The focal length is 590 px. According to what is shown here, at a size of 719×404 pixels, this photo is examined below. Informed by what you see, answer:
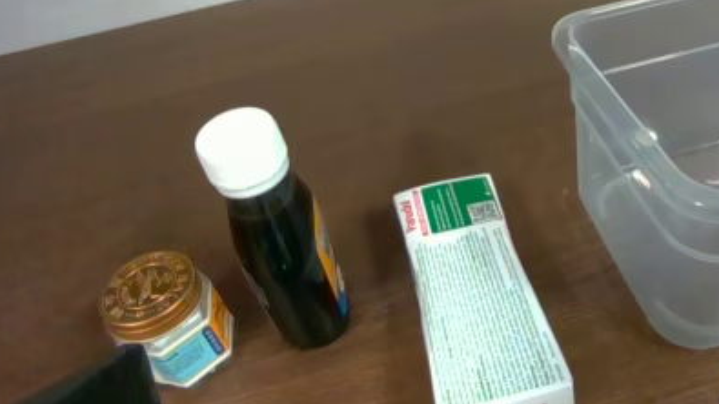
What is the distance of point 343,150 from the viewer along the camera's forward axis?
1.259 ft

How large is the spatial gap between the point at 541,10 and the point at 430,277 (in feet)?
0.984

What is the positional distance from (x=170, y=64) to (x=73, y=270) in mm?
226

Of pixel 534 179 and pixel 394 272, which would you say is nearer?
pixel 394 272

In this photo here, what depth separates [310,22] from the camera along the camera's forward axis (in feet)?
1.727

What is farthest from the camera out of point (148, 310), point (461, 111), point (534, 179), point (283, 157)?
point (461, 111)

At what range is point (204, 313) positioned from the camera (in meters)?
0.265

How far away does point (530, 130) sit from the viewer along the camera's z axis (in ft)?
1.166

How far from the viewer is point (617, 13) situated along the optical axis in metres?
0.246

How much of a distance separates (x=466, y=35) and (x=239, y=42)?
0.659 feet

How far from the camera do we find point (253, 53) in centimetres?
50.7

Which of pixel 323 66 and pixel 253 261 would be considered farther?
pixel 323 66

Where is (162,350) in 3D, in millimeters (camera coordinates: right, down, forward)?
(-78, 59, 256)

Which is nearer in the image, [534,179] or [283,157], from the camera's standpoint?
[283,157]

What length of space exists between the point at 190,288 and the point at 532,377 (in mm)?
142

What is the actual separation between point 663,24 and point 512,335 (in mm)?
159

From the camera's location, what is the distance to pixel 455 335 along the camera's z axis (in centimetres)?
23.6

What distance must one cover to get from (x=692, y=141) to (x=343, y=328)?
0.216 meters

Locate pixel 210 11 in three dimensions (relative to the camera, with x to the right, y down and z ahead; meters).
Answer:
(-0.142, -0.185, 0.590)

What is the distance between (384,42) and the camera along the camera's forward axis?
47.4cm

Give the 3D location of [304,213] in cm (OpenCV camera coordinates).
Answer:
(-2.0, 0.4, 24.1)

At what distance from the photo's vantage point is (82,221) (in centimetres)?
39.0

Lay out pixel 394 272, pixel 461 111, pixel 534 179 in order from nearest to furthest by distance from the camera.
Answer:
1. pixel 394 272
2. pixel 534 179
3. pixel 461 111
